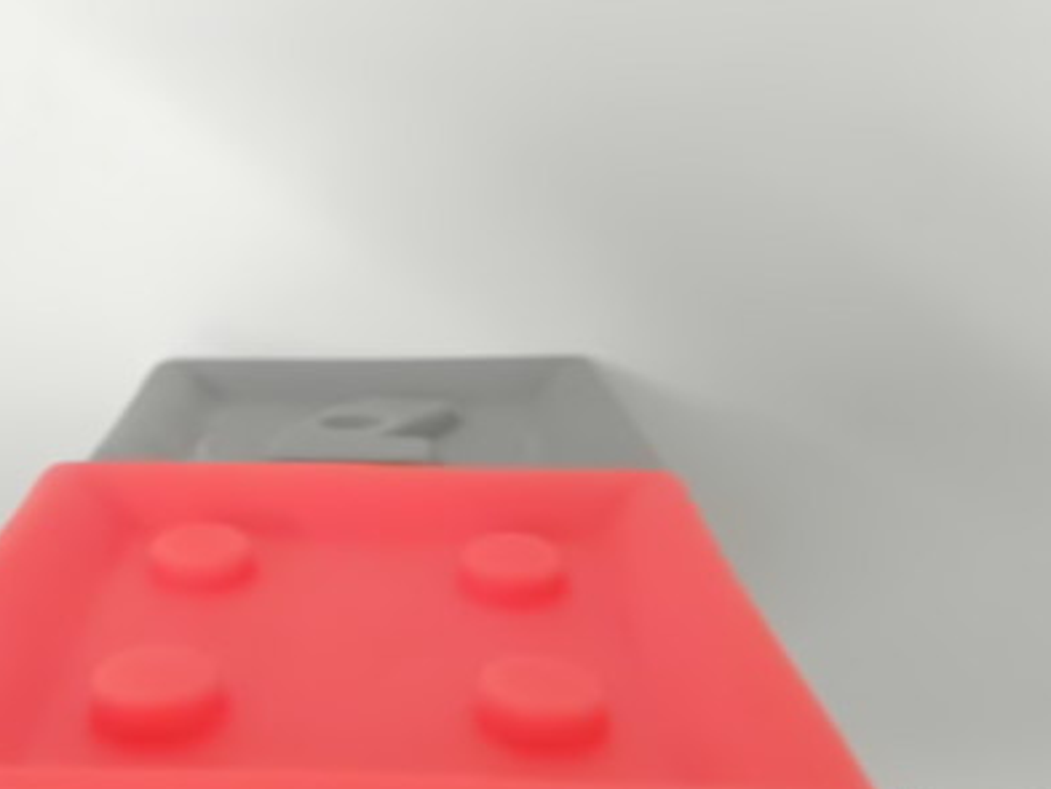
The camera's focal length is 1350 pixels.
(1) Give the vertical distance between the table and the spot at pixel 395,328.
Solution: 0.0 in
